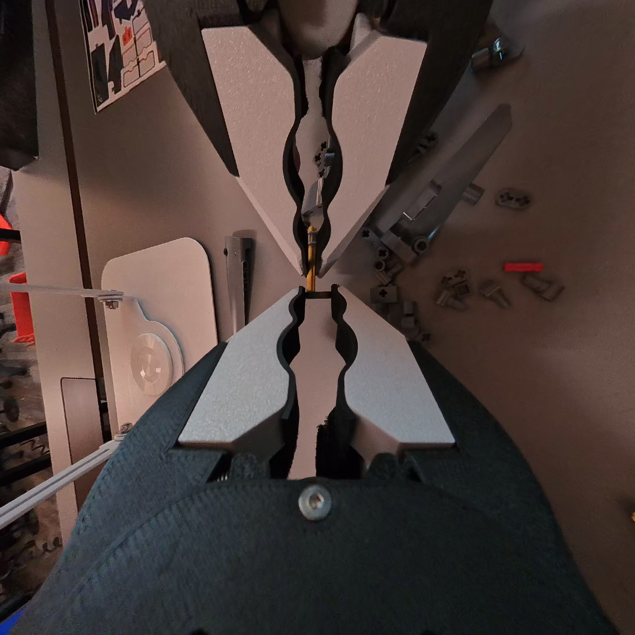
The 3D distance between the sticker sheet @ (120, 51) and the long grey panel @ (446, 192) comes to 34.7 cm.
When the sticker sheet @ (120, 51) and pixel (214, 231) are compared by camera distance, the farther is the sticker sheet @ (120, 51).
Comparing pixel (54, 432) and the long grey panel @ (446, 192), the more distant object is pixel (54, 432).
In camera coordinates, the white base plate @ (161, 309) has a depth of 25.9 cm.
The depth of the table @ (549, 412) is 13.6 cm.
